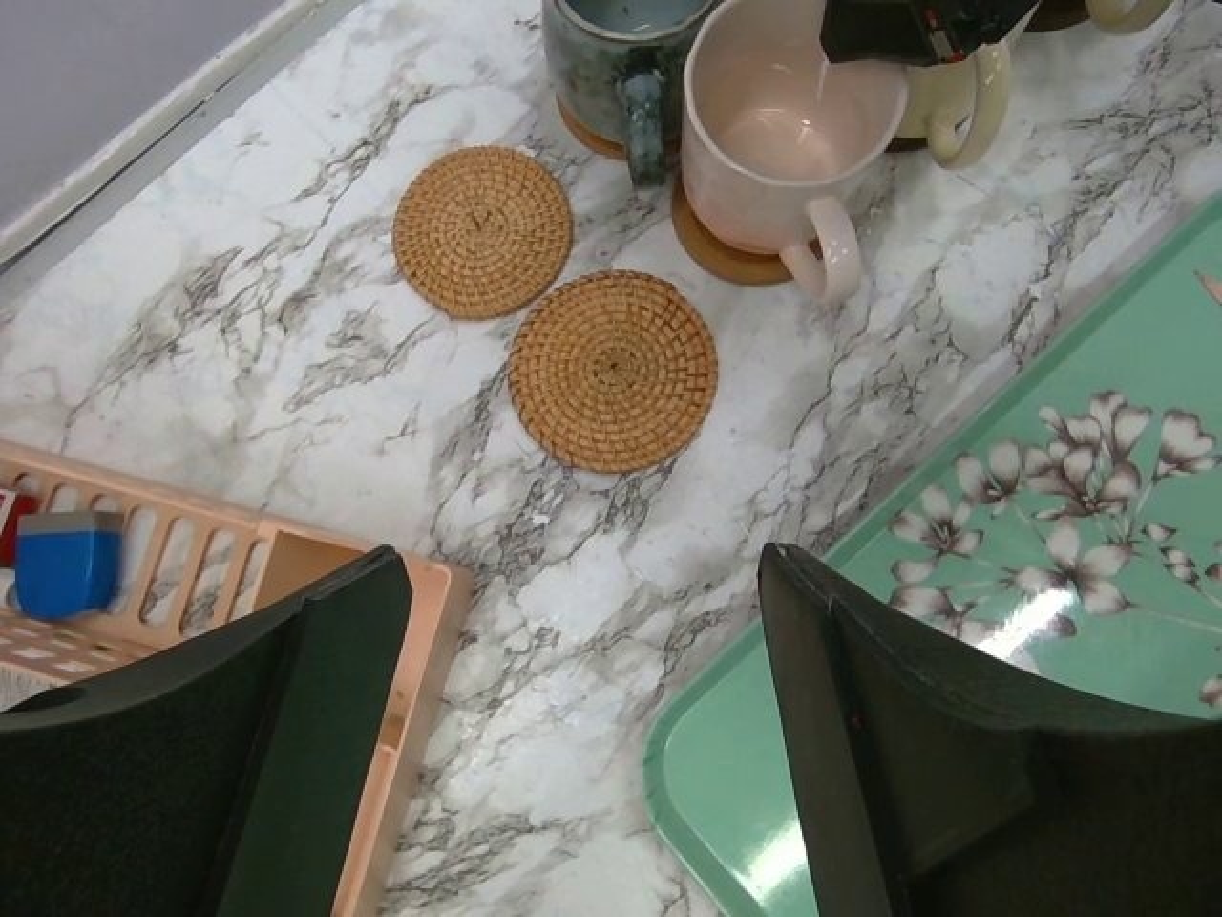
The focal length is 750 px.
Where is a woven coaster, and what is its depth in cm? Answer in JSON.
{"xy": [613, 362], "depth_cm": 38.7}
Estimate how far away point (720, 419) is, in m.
0.383
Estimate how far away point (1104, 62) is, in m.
0.399
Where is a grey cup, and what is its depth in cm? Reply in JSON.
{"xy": [617, 52], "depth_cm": 32.5}
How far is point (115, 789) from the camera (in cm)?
6.2
